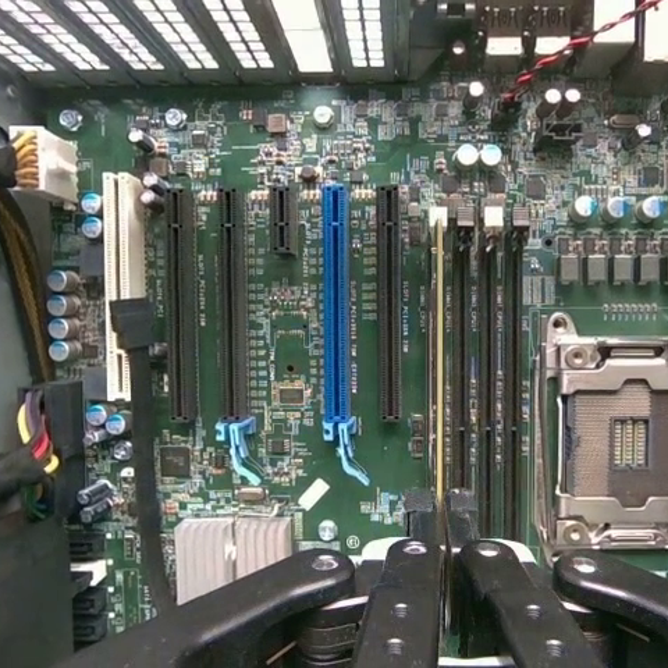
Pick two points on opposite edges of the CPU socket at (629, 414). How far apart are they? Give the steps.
Real size ≈ 8.3 cm
Edges: (629, 338), (629, 549)
Size in pixels = 549 - 338 = 211 px
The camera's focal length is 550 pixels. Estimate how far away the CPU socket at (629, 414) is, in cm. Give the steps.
Depth = focal length · real size / size in pixels = 550 · 8.3 / 211 = 21.6 cm
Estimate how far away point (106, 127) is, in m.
0.215
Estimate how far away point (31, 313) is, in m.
0.208
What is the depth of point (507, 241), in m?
0.211
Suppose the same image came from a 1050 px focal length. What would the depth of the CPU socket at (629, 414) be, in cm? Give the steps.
Depth = focal length · real size / size in pixels = 1050 · 8.3 / 211 = 41.3 cm
